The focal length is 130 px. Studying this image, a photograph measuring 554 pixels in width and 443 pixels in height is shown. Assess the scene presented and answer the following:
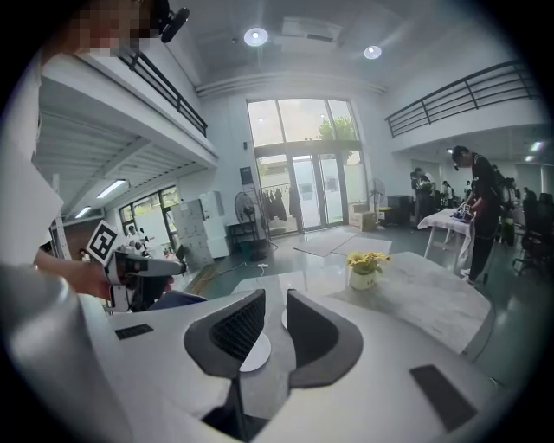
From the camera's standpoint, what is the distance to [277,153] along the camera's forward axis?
344.1 centimetres

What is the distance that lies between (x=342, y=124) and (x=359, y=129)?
62.1 centimetres

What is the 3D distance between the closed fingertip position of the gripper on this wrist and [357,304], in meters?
0.543

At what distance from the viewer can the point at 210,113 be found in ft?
9.182

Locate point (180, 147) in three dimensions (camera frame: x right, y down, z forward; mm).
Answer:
(-1635, -1292, 1695)

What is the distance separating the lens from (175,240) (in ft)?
11.355

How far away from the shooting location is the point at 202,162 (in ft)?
8.579

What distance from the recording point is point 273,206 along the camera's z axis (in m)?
3.278

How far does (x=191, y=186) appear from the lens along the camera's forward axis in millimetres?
3112

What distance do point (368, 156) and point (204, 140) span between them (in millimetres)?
4619

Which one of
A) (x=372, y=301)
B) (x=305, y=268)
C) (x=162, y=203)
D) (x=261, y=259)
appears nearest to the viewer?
(x=372, y=301)

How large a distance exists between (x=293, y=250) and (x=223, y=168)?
8.962 feet

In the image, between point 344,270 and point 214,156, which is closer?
point 344,270

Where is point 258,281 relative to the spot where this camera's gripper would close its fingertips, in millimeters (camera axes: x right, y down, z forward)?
(-108, 289, 625)

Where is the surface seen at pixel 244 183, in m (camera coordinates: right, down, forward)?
(-0.862, -1.048, 3.235)

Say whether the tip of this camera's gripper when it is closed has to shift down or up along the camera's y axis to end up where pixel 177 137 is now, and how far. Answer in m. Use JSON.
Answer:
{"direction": "up", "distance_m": 1.412}

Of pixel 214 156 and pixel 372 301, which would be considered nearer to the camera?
pixel 372 301

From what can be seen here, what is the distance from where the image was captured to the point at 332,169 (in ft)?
12.086

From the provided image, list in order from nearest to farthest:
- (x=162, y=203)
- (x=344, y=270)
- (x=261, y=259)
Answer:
(x=344, y=270) < (x=261, y=259) < (x=162, y=203)

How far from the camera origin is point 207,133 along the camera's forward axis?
9.537 ft

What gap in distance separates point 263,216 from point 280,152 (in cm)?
194.6

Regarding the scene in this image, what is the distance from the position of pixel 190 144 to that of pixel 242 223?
2065 millimetres

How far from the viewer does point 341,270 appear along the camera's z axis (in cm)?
69.2

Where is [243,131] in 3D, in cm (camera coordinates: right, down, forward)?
(-92.4, -253.2, 302.8)

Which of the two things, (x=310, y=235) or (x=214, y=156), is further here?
(x=310, y=235)

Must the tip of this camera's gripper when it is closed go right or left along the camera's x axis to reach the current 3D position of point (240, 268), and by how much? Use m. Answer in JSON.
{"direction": "left", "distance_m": 0.739}

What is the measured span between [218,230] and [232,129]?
2751 millimetres
